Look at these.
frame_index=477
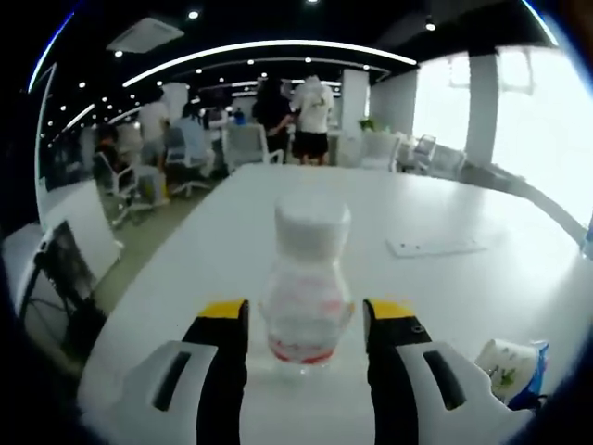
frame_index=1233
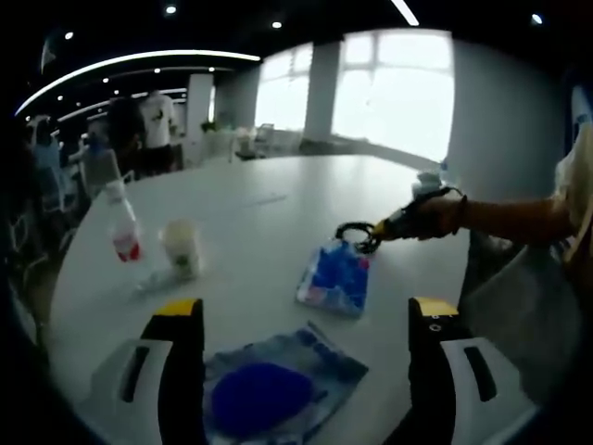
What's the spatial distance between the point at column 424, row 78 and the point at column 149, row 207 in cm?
270.3cm

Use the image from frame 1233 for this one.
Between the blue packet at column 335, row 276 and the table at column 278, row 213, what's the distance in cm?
27.4cm

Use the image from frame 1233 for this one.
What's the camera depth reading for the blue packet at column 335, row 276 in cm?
30.2cm

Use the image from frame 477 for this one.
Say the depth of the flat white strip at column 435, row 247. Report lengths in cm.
34.0cm

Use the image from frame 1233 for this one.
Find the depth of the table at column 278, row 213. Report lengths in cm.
52.5cm

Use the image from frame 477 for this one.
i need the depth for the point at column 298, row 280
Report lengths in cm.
8.1cm

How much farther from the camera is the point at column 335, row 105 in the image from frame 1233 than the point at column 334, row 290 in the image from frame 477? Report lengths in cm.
248.2cm

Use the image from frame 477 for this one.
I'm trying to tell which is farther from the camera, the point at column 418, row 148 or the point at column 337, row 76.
the point at column 337, row 76

